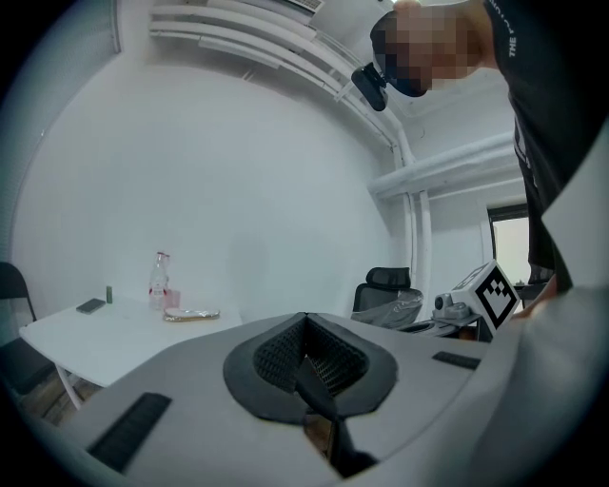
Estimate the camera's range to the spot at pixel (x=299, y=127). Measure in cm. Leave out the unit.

107.2

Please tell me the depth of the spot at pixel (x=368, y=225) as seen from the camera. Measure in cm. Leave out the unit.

143.0

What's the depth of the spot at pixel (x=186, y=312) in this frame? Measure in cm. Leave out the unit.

54.6

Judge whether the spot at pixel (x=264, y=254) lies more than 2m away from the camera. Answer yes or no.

no

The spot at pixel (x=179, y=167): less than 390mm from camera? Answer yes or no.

no

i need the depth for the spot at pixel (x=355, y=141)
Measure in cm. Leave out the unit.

148.3

